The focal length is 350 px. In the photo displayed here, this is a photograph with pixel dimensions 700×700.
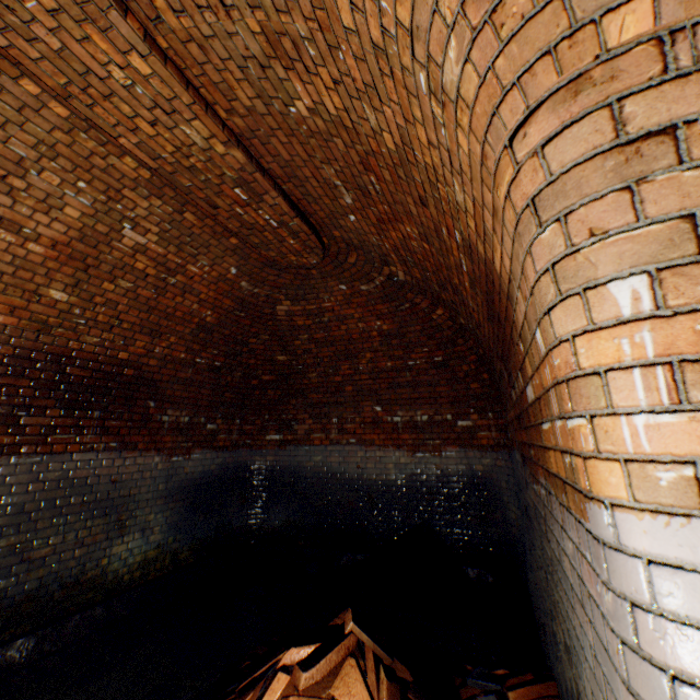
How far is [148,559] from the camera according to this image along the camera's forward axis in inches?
181

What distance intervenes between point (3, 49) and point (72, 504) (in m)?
4.02

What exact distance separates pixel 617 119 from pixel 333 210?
308 centimetres

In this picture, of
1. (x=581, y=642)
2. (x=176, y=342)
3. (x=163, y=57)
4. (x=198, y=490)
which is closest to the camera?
(x=581, y=642)

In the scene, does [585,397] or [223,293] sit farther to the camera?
[223,293]

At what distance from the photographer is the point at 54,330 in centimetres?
362

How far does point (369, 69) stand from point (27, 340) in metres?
3.94

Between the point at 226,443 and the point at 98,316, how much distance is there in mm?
3044

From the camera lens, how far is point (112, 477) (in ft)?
14.0

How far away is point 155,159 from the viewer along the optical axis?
113 inches

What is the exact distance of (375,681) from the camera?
6.59 ft

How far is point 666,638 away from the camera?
2.10ft

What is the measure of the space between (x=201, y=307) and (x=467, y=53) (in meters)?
4.61

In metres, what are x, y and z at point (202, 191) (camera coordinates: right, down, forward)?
(-1.37, -1.48, 3.27)

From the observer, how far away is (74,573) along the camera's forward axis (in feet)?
12.5

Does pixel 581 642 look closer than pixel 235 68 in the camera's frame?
Yes

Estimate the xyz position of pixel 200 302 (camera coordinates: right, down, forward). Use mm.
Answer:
(-2059, -656, 4828)

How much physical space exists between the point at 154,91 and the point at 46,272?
215 cm

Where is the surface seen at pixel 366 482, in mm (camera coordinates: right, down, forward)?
(282, 2210, 5820)

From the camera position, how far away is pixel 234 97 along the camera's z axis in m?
2.44

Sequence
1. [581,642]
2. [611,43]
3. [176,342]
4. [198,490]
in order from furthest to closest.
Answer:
[198,490] > [176,342] > [581,642] > [611,43]

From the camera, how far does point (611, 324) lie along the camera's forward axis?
0.74 m

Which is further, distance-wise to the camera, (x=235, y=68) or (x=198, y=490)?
(x=198, y=490)
